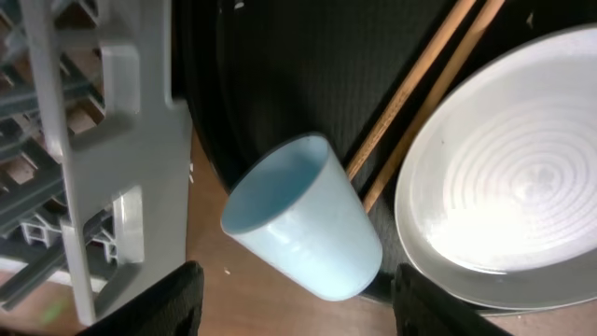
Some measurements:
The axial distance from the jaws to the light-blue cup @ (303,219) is 4.8 cm.
